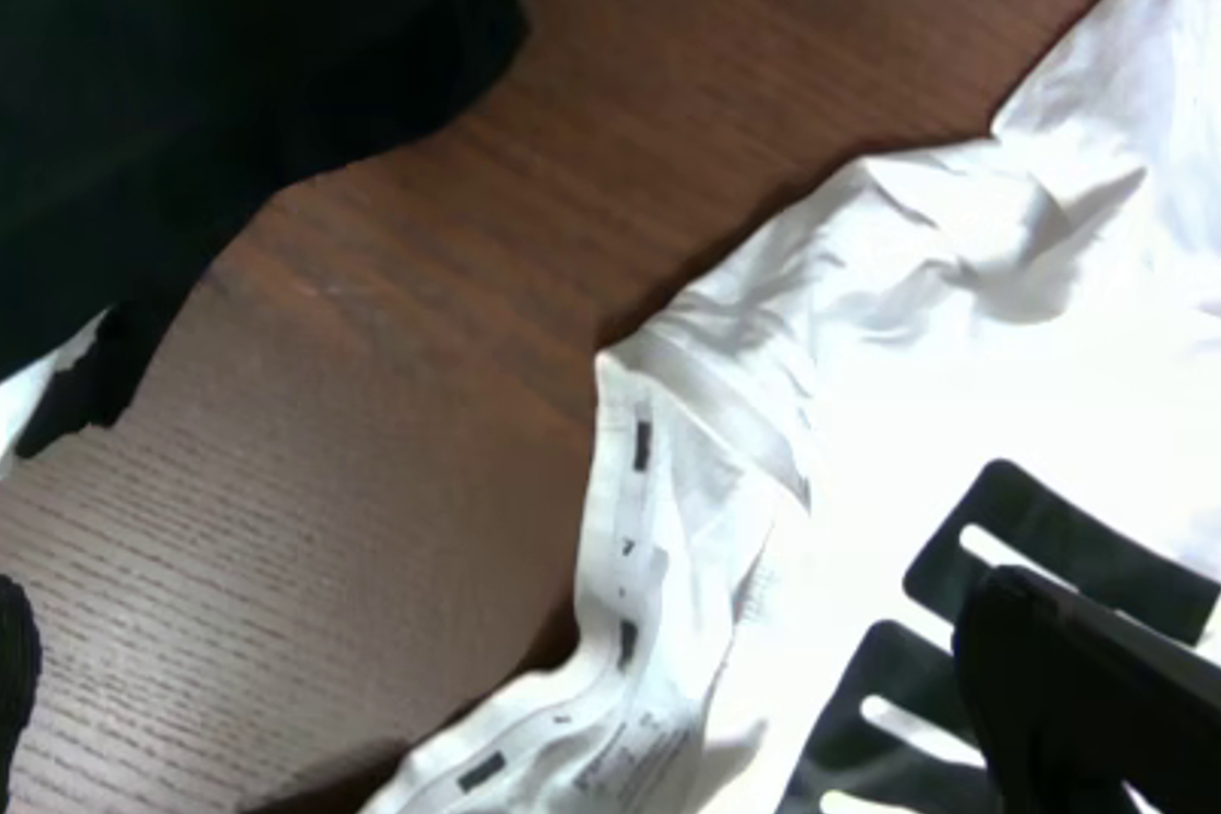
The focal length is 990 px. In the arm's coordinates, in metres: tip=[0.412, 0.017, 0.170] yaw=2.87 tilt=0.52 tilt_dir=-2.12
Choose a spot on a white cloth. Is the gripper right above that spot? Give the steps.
White cloth: pixel (1122, 299)
Where the gripper would land: (394, 420)
Offset right in the picture ≈ 0.217 m
Offset up in the picture ≈ 0.036 m
Picture right, in the arm's axes = (cos(yaw), sin(yaw)) = (cos(2.87), sin(2.87)) = (-0.963, 0.268)
Picture up, in the arm's axes = (-sin(yaw), cos(yaw)) = (-0.268, -0.963)
Move = offset right * picture right + offset up * picture up = 0.217 * (-0.963, 0.268) + 0.036 * (-0.268, -0.963) = (-0.219, 0.023) m
Target = tip + move = (0.412, 0.017) + (-0.219, 0.023) = (0.193, 0.040) m
Distance to move = sqrt((-0.219)^2 + 0.023^2) = 0.220 m
Lined up (within 0.02 m)? 0.220 >= 0.02, so no
